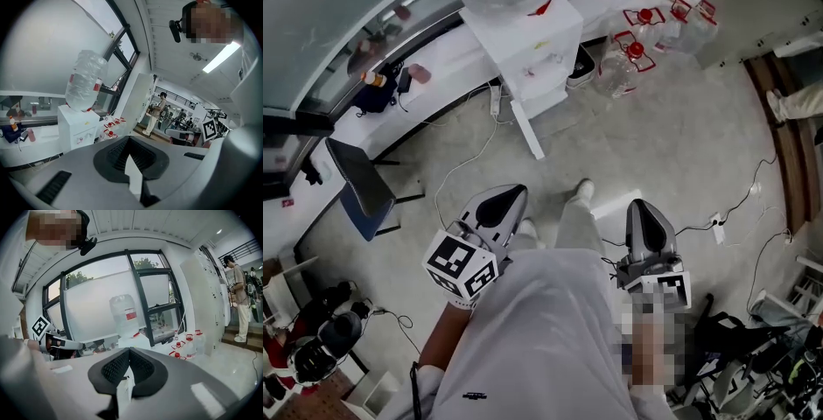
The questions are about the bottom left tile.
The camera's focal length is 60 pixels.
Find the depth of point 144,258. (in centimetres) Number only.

132.0

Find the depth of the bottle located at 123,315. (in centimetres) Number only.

58.2

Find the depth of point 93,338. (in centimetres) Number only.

112.8

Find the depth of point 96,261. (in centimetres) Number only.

114.5

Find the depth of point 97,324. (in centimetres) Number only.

113.7

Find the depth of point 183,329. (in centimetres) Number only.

133.8

